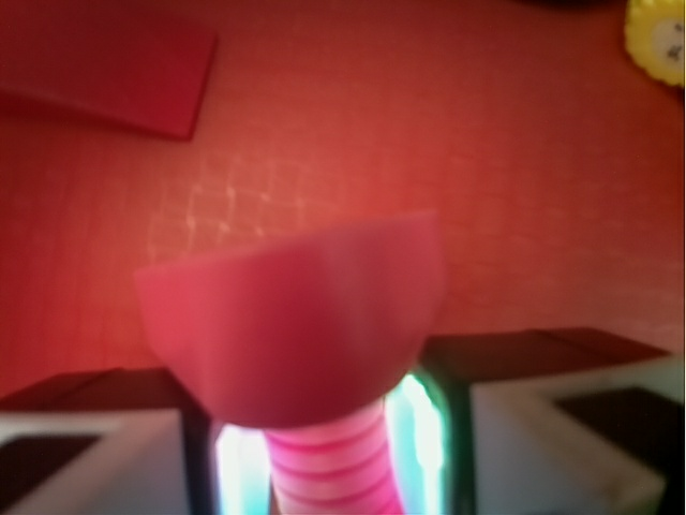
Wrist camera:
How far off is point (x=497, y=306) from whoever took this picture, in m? 0.083 metres
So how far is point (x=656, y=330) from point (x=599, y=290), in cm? 2.1 centimetres
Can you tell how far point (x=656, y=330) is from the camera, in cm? 8.4 centimetres
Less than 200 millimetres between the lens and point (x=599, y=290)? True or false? true
